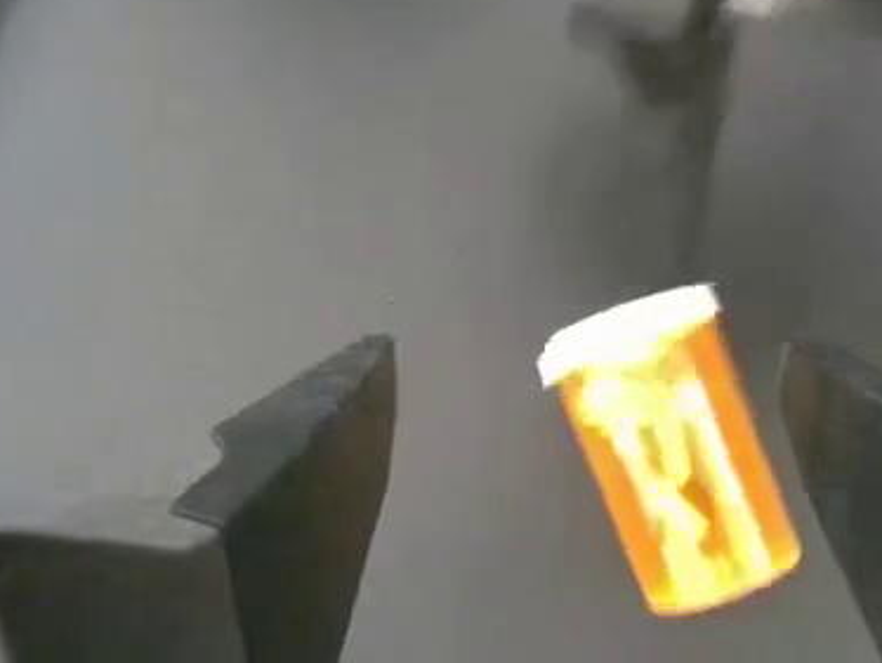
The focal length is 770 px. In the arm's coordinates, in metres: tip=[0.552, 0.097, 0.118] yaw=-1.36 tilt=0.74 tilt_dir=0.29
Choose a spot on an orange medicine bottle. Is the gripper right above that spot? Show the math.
Orange medicine bottle: pixel (635, 364)
Going straight down, the gripper lands at: (582, 453)
Error right in the image: about 0.013 m
Error up in the image: about 0.020 m
Image right, in the arm's axes = (cos(yaw), sin(yaw)) = (cos(-1.36), sin(-1.36)) = (0.209, -0.978)
Image up, in the arm's axes = (-sin(yaw), cos(yaw)) = (0.978, 0.209)
Move = error right * image right + error up * image up = 0.013 * (0.209, -0.978) + 0.020 * (0.978, 0.209) = (0.022, -0.009) m
Goal = tip + move = (0.552, 0.097) + (0.022, -0.009) = (0.574, 0.088) m
Length of the move = sqrt(0.022^2 + (-0.009)^2) = 0.024 m
Lined up (within 0.02 m)? 0.024 >= 0.02, so no
